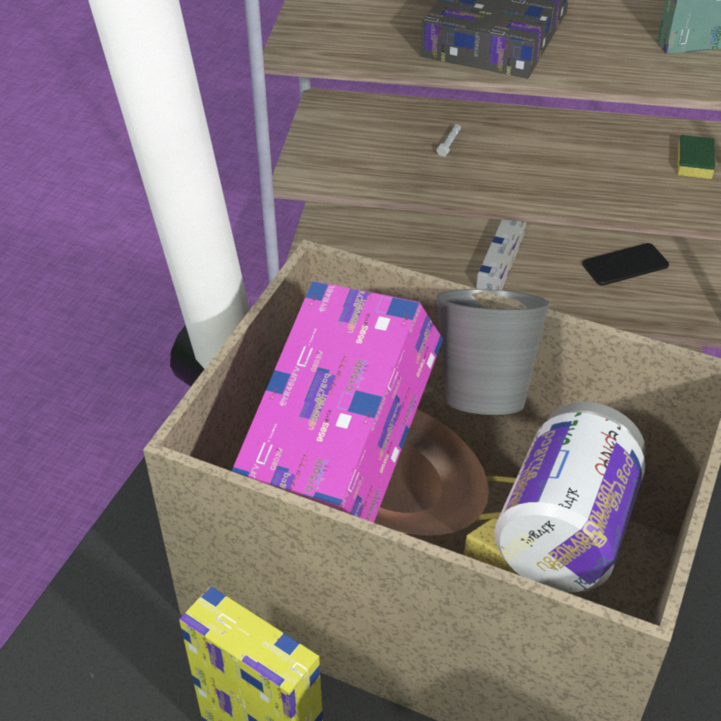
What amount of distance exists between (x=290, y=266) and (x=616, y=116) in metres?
1.177

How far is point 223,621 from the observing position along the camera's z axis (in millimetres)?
744

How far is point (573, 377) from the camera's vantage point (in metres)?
0.917

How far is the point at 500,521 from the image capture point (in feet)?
2.563

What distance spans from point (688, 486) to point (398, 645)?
0.990 feet

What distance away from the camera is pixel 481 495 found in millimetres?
888

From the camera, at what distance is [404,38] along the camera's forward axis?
5.487ft

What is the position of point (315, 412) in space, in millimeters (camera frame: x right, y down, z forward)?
(-32, 37, 787)

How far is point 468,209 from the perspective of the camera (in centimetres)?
174.6

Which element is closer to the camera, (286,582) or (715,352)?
(286,582)

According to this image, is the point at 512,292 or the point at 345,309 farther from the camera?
the point at 512,292

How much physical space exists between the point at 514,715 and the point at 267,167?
1.115m

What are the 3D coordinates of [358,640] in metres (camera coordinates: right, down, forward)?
(-0.001, 0.215, 0.842)

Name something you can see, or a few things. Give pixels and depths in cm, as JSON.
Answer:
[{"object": "jar", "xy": [573, 498], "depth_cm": 75.8}]

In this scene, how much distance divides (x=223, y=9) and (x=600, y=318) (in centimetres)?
178.0

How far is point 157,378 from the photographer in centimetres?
214.0

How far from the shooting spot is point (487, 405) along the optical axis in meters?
0.852

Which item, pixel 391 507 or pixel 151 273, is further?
pixel 151 273
